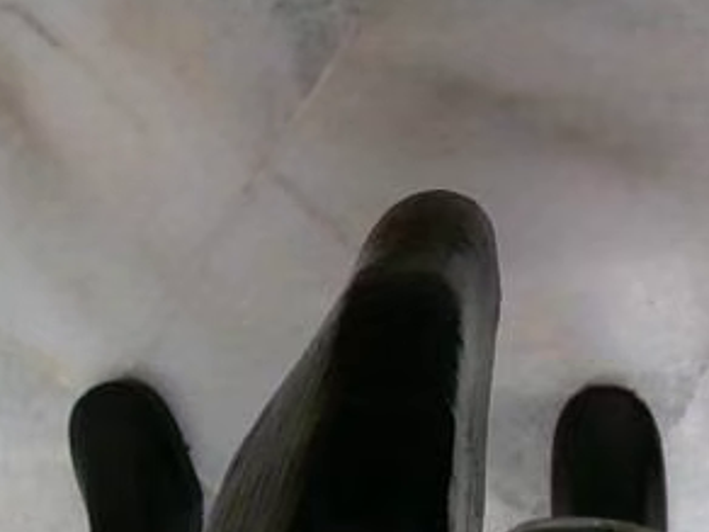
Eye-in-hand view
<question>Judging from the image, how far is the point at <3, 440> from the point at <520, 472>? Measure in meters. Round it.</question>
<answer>0.35 meters.</answer>
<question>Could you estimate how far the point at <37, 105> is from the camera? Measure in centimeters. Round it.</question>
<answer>73 centimeters.</answer>
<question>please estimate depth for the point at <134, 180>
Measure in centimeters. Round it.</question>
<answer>71 centimeters.</answer>
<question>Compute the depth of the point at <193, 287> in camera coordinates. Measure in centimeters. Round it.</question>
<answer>70 centimeters.</answer>
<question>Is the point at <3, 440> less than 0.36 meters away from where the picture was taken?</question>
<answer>No.</answer>
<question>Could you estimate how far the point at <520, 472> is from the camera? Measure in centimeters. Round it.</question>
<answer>64 centimeters.</answer>
